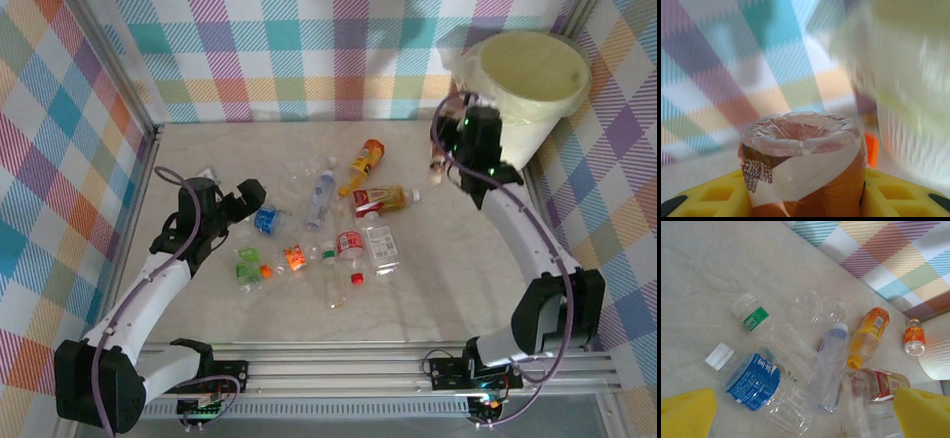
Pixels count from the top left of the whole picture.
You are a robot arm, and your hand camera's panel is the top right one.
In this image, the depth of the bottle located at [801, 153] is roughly 61 millimeters.
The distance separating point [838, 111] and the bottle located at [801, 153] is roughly 444 millimeters.
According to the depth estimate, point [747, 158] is 68 millimeters from the camera.
